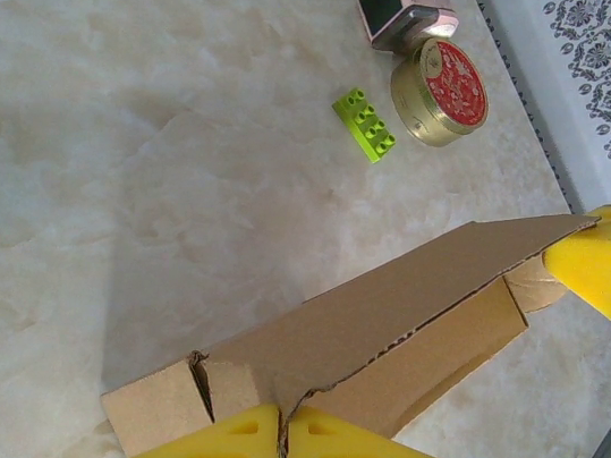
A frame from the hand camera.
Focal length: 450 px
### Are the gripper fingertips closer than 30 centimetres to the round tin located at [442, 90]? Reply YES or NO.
NO

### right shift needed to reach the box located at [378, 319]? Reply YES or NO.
YES

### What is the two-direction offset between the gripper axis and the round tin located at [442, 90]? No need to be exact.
15 centimetres right / 4 centimetres up

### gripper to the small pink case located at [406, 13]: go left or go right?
right

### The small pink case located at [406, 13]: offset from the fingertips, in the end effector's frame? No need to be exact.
11 centimetres right / 10 centimetres up / 39 centimetres forward

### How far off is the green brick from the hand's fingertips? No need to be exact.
approx. 35 centimetres

